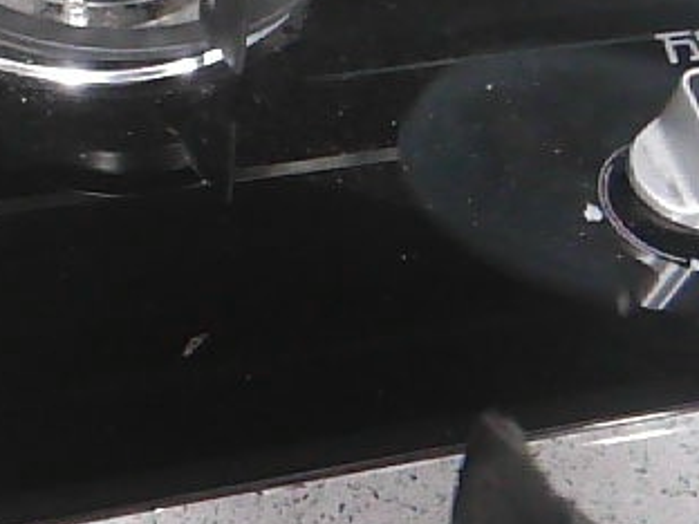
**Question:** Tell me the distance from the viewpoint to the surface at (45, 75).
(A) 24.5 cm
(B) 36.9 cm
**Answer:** (B) 36.9 cm

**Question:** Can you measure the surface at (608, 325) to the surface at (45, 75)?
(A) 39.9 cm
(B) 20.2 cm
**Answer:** (B) 20.2 cm

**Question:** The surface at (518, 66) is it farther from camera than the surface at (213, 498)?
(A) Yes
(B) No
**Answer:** (A) Yes

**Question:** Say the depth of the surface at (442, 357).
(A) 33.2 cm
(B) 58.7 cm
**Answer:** (A) 33.2 cm

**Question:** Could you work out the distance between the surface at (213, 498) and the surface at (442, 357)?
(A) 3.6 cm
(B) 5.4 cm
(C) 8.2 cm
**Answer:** (C) 8.2 cm

